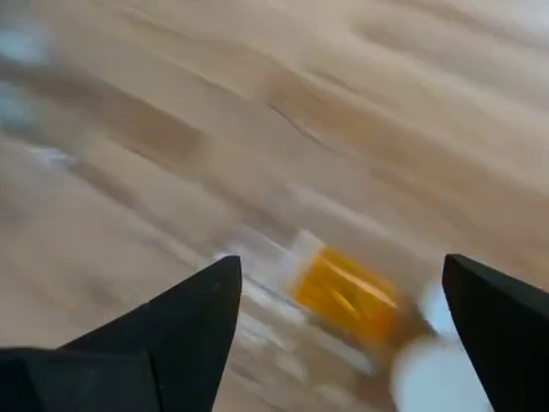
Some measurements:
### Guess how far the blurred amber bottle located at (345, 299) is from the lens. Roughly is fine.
about 25cm

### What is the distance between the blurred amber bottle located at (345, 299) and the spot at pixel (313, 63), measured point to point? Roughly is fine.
about 20cm

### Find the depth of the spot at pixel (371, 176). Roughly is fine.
about 27cm

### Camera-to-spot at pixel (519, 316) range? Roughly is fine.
about 7cm

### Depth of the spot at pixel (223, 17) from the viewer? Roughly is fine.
about 35cm

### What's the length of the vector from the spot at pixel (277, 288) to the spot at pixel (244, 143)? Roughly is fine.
about 12cm

